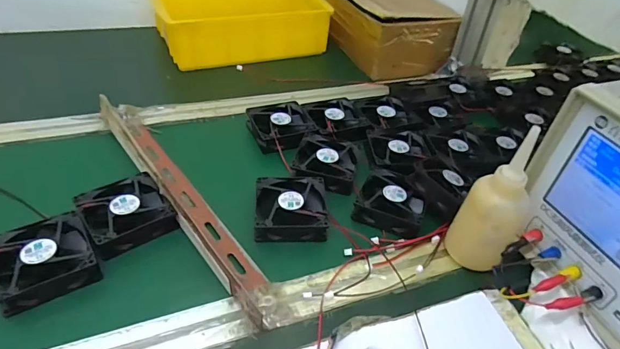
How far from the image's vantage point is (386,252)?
44.3cm

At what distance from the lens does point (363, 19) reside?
0.728 m

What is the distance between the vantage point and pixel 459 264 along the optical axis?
0.437 metres

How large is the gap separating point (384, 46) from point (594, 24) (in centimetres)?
29.6

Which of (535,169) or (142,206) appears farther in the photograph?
(142,206)

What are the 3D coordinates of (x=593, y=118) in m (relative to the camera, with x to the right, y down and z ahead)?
(0.245, -0.048, 0.346)

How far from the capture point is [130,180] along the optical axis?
18.65 inches

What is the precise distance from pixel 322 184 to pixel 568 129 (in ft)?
0.848

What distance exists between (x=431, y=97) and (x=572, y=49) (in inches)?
17.68

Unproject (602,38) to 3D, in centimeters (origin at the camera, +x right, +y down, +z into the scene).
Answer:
(37.9, -17.5, 52.0)

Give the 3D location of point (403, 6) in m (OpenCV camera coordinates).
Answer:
(0.169, -0.300, 0.739)

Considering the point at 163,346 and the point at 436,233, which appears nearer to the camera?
the point at 163,346

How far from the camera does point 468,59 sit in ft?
2.380

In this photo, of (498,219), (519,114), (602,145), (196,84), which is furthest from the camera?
(196,84)

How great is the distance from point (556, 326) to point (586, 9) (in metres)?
0.419

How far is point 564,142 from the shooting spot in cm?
37.5

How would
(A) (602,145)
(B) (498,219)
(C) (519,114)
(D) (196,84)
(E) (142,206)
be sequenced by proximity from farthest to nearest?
(D) (196,84)
(C) (519,114)
(E) (142,206)
(B) (498,219)
(A) (602,145)

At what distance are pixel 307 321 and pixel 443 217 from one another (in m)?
0.204

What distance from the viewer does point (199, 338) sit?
363mm

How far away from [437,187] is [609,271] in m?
0.183

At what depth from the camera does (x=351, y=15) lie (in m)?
0.755

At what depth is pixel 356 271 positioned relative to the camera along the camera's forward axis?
0.426 metres

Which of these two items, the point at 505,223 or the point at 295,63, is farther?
the point at 295,63
